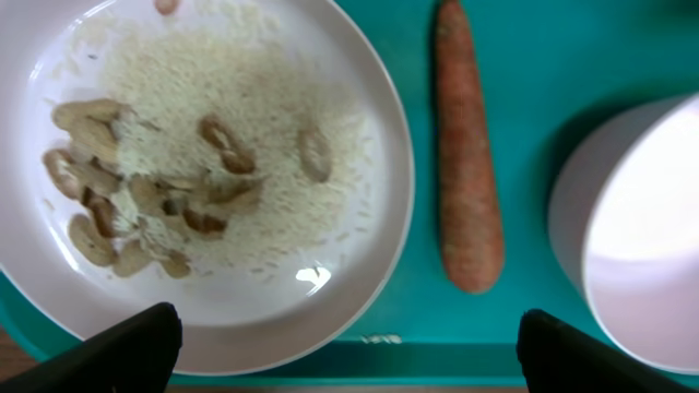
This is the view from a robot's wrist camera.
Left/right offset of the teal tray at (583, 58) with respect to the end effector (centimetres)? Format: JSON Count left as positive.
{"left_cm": -10.7}
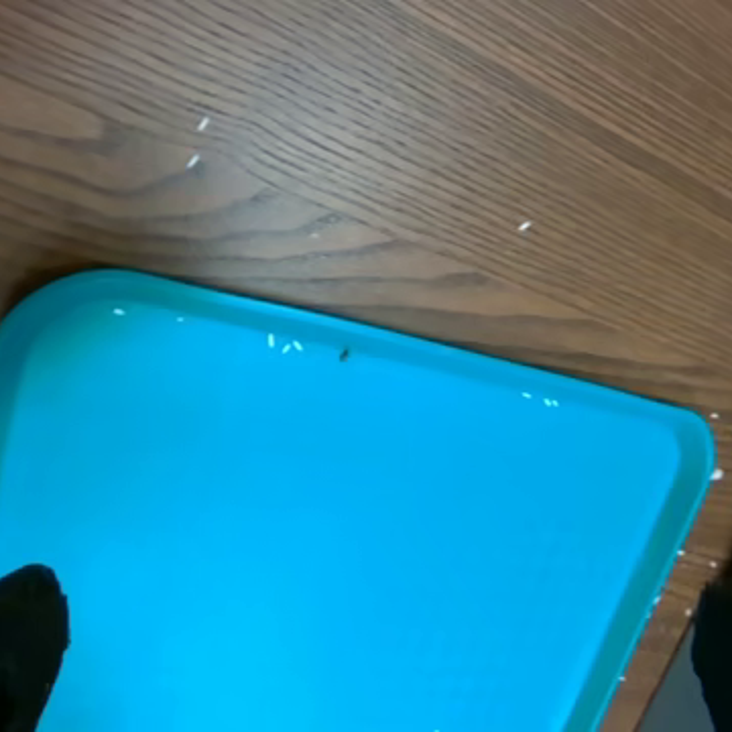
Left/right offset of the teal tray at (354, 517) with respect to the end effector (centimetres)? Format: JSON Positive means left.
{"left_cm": 1.5}
